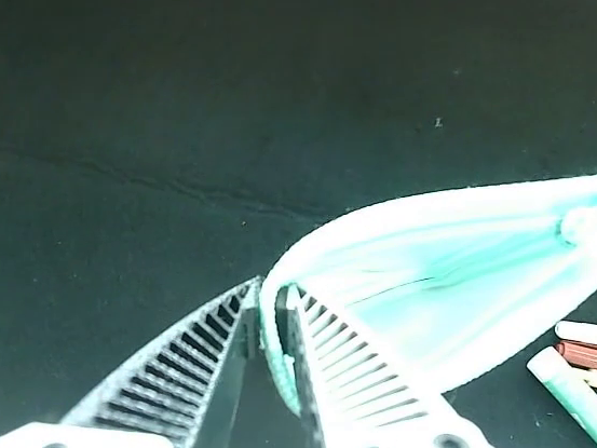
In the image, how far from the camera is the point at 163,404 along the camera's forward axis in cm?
9.1

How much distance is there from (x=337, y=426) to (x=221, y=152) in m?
0.296

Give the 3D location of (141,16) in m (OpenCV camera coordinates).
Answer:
(-0.124, -0.165, 0.390)

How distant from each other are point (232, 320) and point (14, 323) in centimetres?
26.5

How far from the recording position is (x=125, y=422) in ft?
0.282

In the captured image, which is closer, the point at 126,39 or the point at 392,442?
the point at 392,442

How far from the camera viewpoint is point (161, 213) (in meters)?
0.347

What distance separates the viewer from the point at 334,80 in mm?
375

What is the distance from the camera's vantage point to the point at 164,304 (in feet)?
1.074

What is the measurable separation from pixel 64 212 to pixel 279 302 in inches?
10.52

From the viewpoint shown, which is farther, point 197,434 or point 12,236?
point 12,236

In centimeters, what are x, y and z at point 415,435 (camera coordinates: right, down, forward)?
(1.8, 3.3, 7.8)

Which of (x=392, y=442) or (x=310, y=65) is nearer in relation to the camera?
(x=392, y=442)

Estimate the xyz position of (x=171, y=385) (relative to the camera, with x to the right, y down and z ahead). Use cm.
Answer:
(-2.4, 3.1, 9.5)

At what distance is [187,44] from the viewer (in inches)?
15.12

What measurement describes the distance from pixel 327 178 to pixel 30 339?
0.224 metres

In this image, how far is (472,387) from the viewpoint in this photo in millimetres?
310

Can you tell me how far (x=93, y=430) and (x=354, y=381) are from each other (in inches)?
1.86

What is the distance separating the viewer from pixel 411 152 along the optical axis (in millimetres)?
357

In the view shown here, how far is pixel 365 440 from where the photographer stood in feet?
0.253

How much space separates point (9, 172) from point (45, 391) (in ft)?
0.515
